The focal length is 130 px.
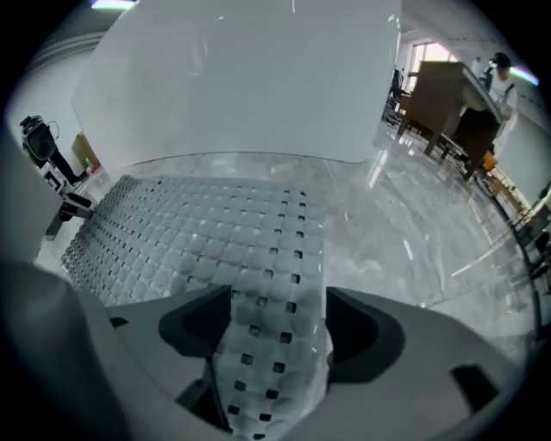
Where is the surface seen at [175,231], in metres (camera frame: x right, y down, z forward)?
(-0.149, 0.013, 0.160)

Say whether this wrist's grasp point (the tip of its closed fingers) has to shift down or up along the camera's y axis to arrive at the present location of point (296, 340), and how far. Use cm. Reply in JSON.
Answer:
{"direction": "down", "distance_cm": 5.0}

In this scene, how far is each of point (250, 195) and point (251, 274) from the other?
124mm

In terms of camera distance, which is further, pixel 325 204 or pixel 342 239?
pixel 325 204

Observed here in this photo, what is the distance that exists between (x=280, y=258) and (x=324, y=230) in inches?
2.81

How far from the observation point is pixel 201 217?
175 millimetres

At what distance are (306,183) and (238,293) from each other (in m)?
0.201

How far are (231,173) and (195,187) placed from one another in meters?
0.077

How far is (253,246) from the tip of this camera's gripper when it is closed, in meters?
0.053

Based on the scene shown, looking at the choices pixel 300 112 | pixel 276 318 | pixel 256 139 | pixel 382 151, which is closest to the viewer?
pixel 276 318

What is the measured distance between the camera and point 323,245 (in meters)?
0.152

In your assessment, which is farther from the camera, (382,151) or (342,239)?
(382,151)

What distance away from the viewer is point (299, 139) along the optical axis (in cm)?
26.9

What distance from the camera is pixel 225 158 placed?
0.982 feet

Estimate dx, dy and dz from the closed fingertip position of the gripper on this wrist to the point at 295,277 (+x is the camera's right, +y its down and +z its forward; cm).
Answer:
(2.5, 0.4, 2.1)

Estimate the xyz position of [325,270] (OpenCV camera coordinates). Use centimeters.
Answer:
(5.3, 5.3, 13.5)

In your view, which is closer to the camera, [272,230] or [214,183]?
[272,230]

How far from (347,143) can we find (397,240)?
0.233 m

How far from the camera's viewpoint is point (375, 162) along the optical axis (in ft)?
0.992

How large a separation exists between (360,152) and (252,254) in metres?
0.333

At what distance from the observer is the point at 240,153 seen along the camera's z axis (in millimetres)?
307

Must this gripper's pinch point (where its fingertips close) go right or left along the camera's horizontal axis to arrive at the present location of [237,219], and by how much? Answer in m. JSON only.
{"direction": "left", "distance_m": 0.049}

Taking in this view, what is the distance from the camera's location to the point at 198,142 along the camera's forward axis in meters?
0.296

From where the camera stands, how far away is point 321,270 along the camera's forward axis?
0.134 metres

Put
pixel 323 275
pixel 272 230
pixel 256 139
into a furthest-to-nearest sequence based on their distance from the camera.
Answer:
pixel 256 139 > pixel 272 230 > pixel 323 275

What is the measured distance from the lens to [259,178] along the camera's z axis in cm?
24.0

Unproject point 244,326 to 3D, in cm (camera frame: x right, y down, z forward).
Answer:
(-3.1, 9.4, 9.8)
